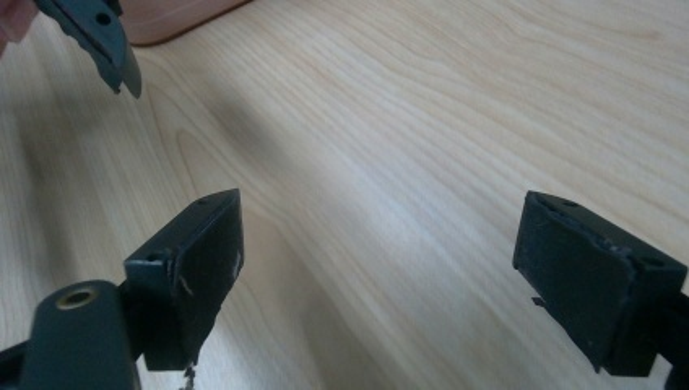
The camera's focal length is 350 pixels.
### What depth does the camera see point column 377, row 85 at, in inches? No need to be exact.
It's roughly 7 inches from the lens.

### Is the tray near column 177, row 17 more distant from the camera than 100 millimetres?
yes

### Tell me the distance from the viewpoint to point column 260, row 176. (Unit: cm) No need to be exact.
It's 16 centimetres away.

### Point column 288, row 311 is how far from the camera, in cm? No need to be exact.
That's 12 centimetres.

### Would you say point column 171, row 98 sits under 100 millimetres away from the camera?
no

